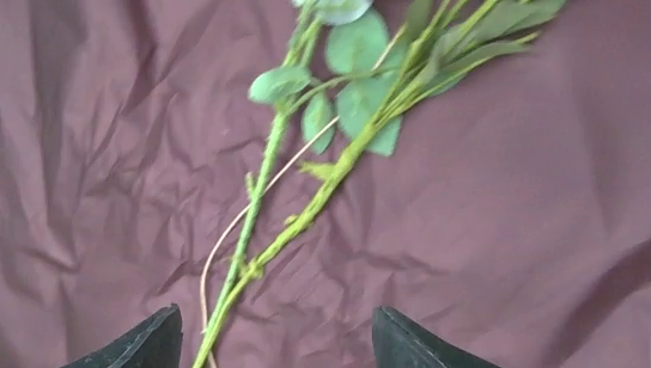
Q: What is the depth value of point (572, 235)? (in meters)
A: 0.252 meters
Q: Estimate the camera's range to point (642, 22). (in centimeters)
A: 24.4 centimeters
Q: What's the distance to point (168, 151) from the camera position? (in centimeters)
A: 31.7 centimeters
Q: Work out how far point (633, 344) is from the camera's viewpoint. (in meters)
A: 0.244 meters
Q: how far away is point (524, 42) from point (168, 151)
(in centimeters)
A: 20.7 centimeters
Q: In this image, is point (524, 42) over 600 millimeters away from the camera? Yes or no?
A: no
